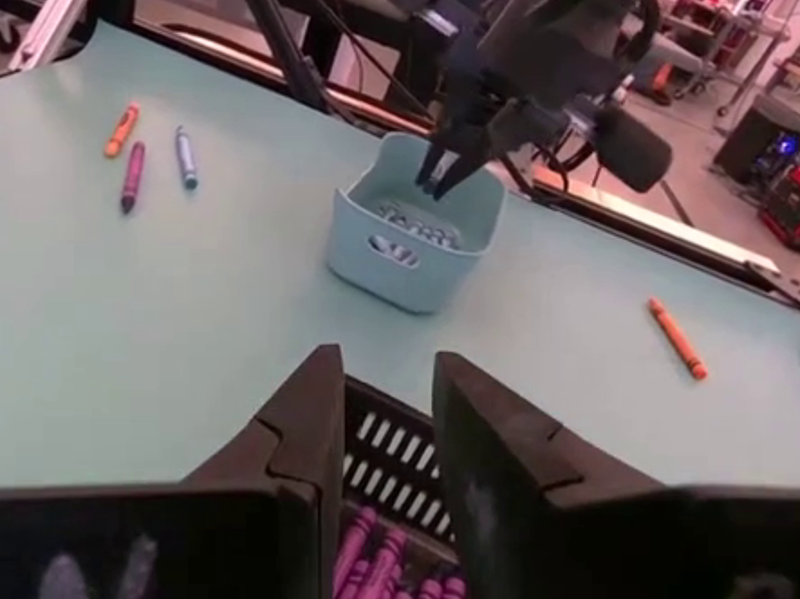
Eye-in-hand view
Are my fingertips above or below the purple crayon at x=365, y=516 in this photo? above
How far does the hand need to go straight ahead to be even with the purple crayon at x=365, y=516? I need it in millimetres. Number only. 95
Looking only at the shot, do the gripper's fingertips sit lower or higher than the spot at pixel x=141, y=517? higher
